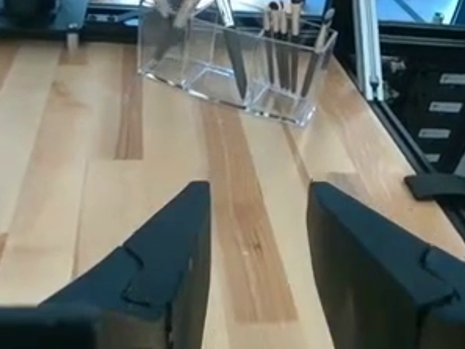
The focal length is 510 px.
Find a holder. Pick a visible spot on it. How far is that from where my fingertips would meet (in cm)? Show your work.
Where the fingertips would meet: at (263, 208), depth ≈ 11.0 cm
Holder: at (215, 60), depth ≈ 49.5 cm
Forward = object depth - fingertip depth = 49.5 - 11.0 = 38.5 cm
Right of the fingertips ≈ -1.1 cm
Down from the fingertips ≈ -7.7 cm
Straight-line distance = √(forward² + right² + down²) = √(38.5² + (-1.1)² + (-7.7)²) = 39.3 cm
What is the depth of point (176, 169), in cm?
40.5
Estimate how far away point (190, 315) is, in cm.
7.5
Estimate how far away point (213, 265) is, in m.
0.326
